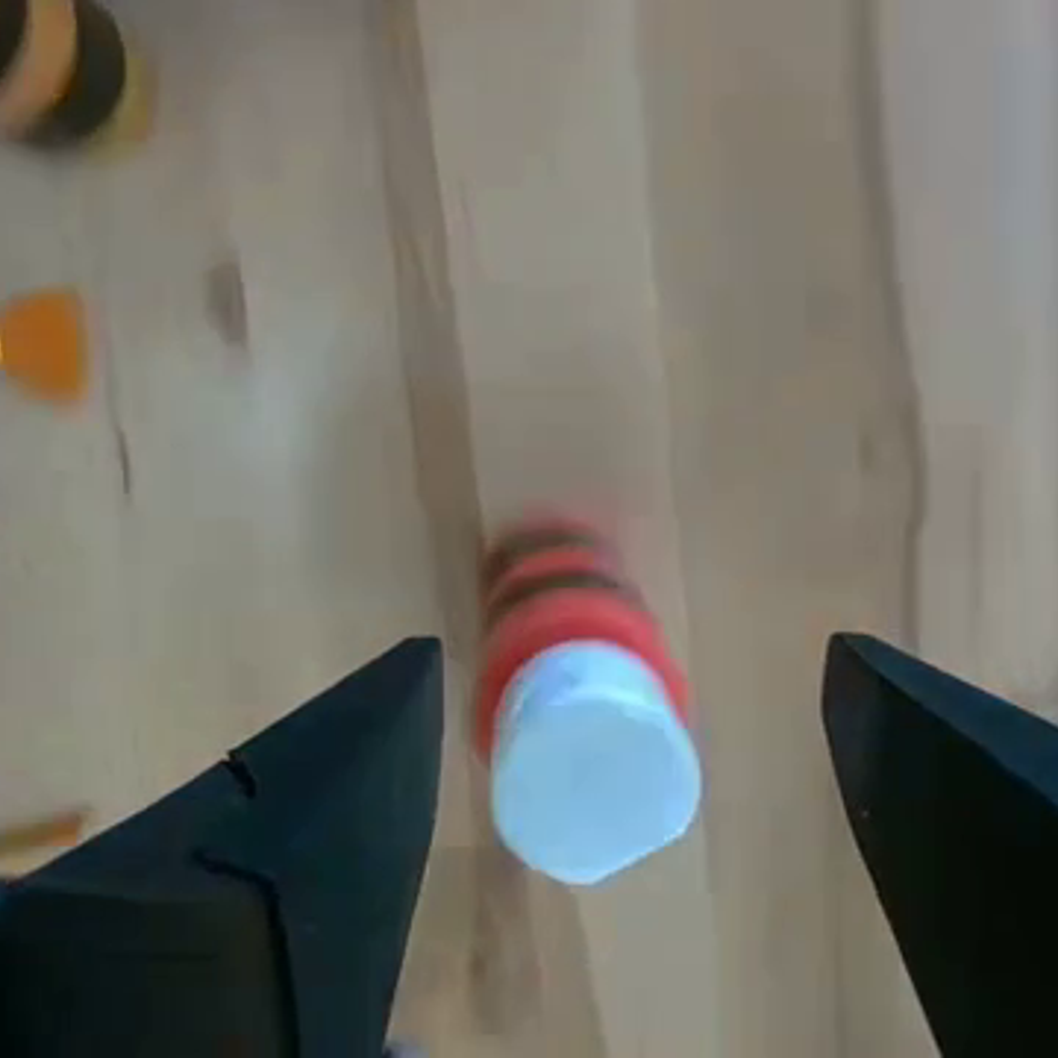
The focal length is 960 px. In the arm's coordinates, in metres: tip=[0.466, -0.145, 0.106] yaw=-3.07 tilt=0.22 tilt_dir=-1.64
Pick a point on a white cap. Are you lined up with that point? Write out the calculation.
White cap: at (577, 700)
Where the gripper would land: (634, 622)
Gap right in the picture ≈ -0.009 m
Gap up in the picture ≈ -0.004 m
Picture right, in the arm's axes = (cos(yaw), sin(yaw)) = (cos(-3.07), sin(-3.07)) = (-0.997, -0.072)
Picture up, in the arm's axes = (-sin(yaw), cos(yaw)) = (0.072, -0.997)
Move = gap right * picture right + gap up * picture up = -0.009 * (-0.997, -0.072) + (-0.004) * (0.072, -0.997) = (0.009, 0.005) m
Goal = tip + move = (0.466, -0.145) + (0.009, 0.005) = (0.475, -0.140) m
Distance to move = sqrt(0.009^2 + 0.005^2) = 0.010 m
Lined up (within 0.02 m)? 0.010 < 0.02, so yes
